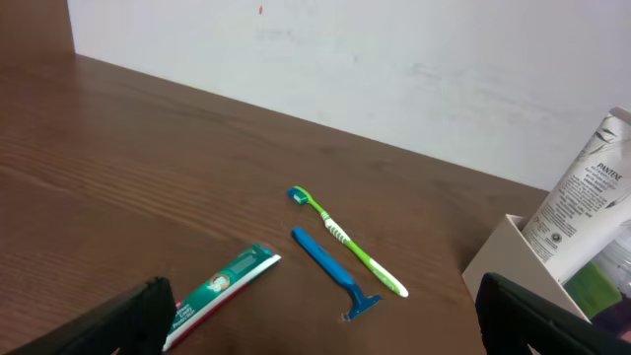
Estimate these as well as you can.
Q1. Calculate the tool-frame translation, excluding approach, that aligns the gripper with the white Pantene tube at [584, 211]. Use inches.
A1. 8.3 in to the right, 2.4 in down.

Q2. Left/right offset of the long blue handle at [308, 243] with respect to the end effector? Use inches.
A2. 0.4 in to the left.

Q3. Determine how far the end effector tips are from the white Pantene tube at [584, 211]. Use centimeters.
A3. 26.2 cm.

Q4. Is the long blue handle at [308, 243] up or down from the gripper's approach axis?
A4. Down.

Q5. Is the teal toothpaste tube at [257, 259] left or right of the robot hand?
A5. Left.

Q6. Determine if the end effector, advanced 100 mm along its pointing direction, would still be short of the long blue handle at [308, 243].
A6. Yes.

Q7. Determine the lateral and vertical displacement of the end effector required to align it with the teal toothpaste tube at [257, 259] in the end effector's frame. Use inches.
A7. 2.2 in to the left, 4.9 in down.

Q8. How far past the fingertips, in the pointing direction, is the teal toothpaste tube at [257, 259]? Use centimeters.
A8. 16.1 cm.

